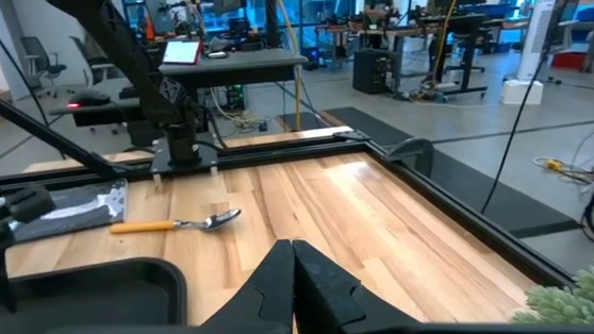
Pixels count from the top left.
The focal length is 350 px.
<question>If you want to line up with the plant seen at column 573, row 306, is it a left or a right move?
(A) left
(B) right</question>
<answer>(B)</answer>
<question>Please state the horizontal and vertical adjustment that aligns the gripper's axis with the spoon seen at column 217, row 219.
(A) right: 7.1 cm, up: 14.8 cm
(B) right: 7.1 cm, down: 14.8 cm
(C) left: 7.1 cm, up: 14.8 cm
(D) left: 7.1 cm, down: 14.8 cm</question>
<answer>(D)</answer>
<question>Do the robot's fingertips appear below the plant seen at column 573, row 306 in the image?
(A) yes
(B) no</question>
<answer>(B)</answer>
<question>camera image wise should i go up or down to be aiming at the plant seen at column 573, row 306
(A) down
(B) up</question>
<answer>(A)</answer>
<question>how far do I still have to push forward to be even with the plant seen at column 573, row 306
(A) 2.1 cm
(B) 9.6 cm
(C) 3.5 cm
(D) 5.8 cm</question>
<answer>(D)</answer>
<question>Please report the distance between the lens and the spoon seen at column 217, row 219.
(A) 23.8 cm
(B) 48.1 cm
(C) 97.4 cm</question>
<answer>(B)</answer>
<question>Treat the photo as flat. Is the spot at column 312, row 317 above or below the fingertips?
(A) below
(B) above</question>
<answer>(A)</answer>
